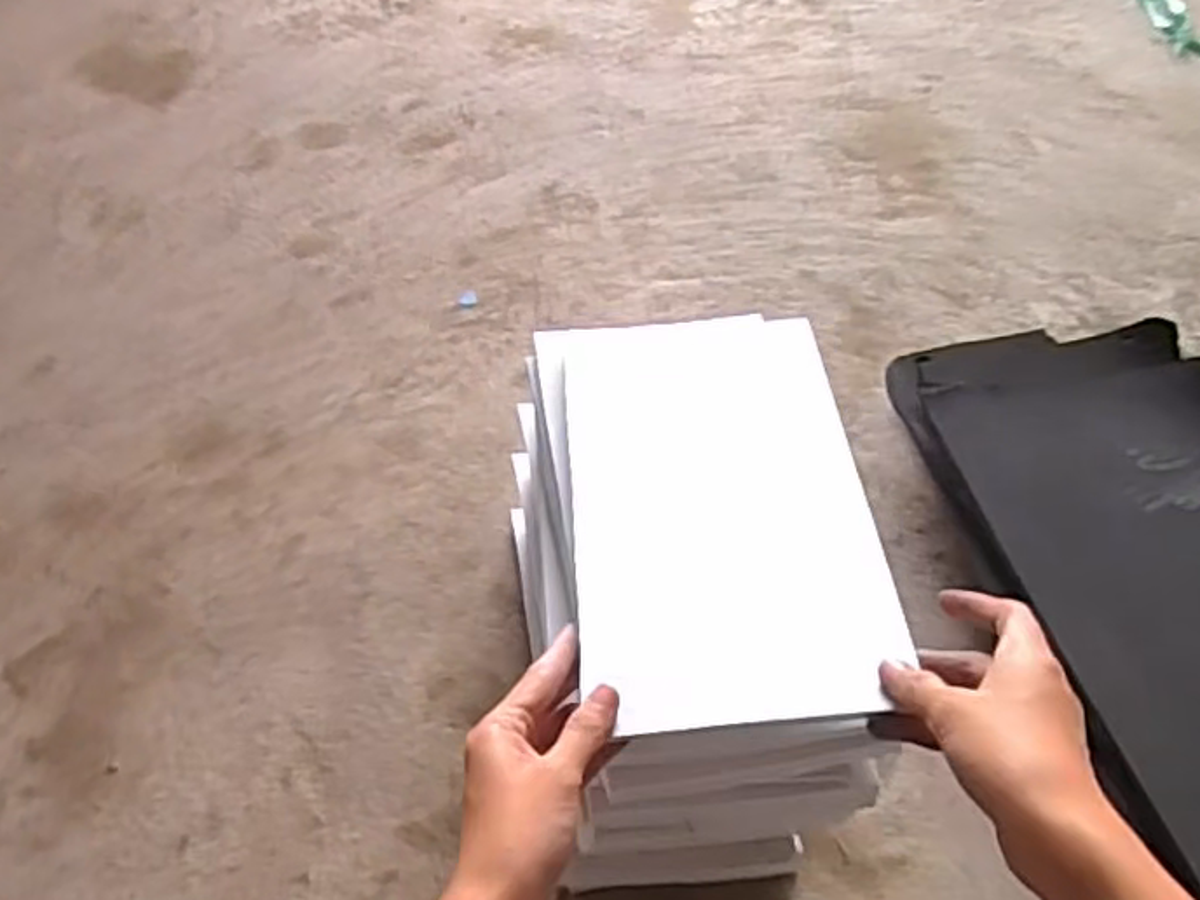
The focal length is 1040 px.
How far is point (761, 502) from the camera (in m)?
0.552
